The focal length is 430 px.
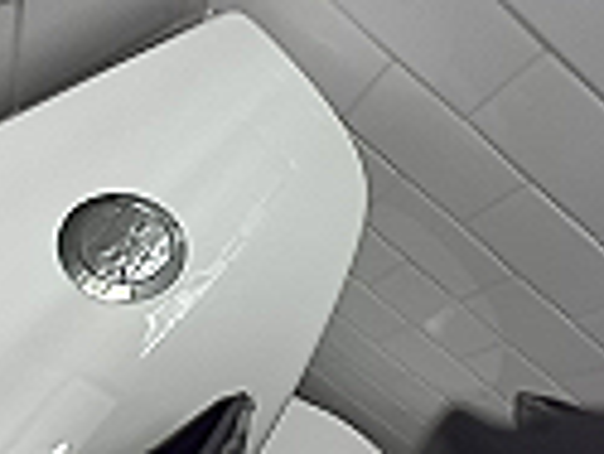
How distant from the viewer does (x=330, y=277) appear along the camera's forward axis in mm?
283

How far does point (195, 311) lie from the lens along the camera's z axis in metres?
0.23

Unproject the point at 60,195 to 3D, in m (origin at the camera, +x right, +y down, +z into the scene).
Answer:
(-0.125, -0.016, 0.225)

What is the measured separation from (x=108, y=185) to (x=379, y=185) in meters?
0.28

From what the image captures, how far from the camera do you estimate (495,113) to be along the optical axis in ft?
1.18

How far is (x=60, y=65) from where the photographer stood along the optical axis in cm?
27.9

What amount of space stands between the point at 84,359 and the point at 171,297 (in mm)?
50

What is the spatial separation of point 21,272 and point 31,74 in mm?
131

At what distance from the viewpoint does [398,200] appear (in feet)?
1.48

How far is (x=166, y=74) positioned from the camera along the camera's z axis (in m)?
0.30

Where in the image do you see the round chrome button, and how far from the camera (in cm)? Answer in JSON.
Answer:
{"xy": [123, 248], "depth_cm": 22.3}

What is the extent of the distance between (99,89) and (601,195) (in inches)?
15.12

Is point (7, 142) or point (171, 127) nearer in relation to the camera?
point (7, 142)

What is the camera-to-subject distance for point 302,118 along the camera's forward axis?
0.35 m

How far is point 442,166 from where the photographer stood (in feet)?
1.34

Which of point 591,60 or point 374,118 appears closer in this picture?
point 591,60

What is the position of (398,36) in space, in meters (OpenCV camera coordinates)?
(0.080, -0.159, 0.362)

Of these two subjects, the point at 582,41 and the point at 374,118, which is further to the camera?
the point at 374,118
